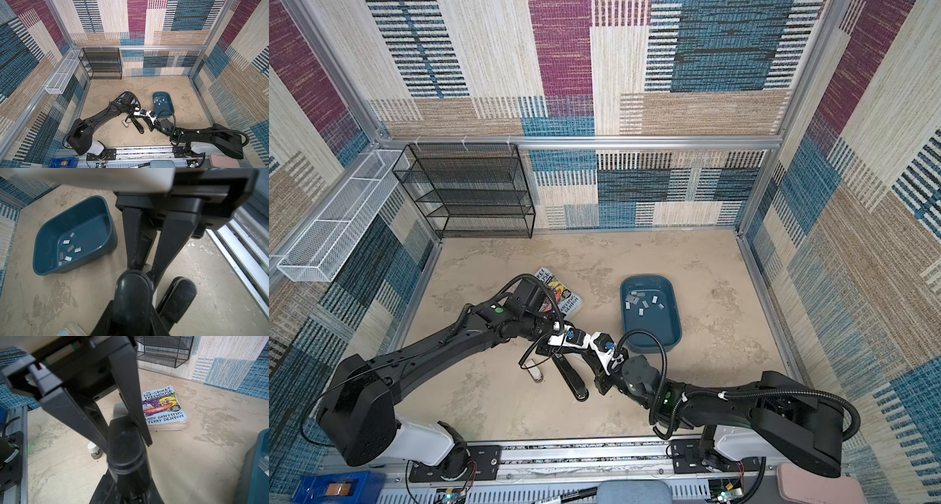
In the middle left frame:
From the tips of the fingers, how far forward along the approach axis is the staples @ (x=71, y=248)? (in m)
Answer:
0.220 m or so.
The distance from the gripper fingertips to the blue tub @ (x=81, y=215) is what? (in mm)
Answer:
It measures 308 mm.
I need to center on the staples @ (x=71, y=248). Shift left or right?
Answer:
Left, judging by the image.
